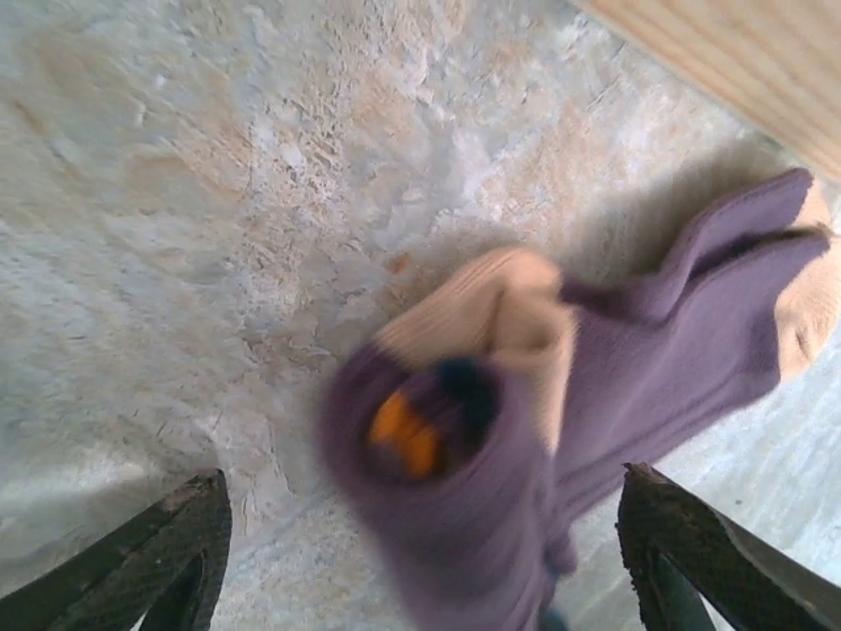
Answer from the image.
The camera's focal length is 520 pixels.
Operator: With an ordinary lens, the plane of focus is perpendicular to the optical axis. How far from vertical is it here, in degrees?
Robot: 52
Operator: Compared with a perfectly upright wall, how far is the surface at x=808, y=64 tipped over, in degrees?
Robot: 0
